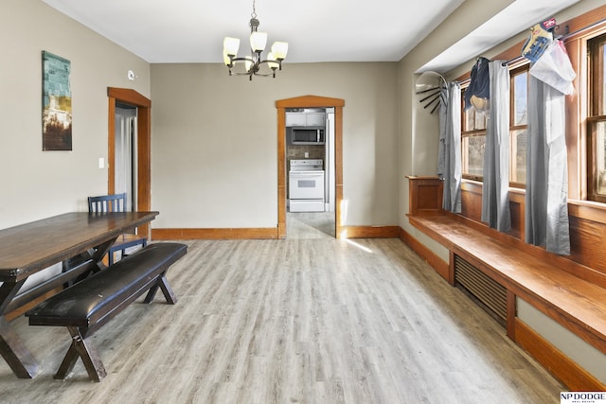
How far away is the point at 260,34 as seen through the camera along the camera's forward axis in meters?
3.32

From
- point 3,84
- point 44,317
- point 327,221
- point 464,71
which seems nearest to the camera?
point 44,317

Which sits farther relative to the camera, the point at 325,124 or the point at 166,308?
the point at 325,124

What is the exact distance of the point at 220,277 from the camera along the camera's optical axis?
163 inches

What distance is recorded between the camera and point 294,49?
17.0 feet

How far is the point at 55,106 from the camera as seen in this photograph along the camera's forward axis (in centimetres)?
362

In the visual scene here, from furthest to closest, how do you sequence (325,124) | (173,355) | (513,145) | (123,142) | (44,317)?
(325,124), (123,142), (513,145), (173,355), (44,317)

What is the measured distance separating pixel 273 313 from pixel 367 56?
13.3 feet

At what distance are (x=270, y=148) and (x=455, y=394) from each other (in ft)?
15.0

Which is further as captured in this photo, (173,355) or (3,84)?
(3,84)

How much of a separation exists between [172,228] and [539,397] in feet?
17.2

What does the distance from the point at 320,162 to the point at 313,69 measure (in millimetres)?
3700

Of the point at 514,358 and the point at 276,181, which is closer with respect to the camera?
the point at 514,358

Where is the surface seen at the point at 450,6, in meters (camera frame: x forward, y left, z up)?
(3.73, -1.40, 1.86)

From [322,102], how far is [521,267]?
12.8ft

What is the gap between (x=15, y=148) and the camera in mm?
3146

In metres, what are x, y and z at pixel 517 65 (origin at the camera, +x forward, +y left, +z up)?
(3.50, -1.92, 1.22)

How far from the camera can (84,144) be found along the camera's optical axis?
4184mm

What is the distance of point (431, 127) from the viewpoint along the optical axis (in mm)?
5371

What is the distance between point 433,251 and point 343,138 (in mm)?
2322

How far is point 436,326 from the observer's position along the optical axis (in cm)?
287

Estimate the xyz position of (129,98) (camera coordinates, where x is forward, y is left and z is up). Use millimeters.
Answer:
(5172, 2290, 1360)

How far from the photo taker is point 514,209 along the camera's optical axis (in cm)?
348
